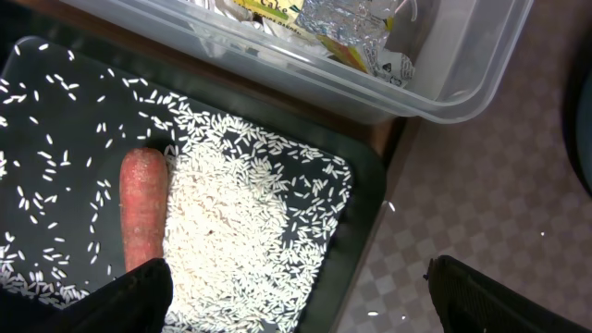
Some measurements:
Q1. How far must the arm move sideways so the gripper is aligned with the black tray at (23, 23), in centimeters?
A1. 18.1 to the left

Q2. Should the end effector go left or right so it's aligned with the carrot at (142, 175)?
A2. left

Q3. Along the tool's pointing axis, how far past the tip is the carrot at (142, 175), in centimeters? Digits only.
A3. 8.7

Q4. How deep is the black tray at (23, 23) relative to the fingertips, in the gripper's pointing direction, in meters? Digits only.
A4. 0.147

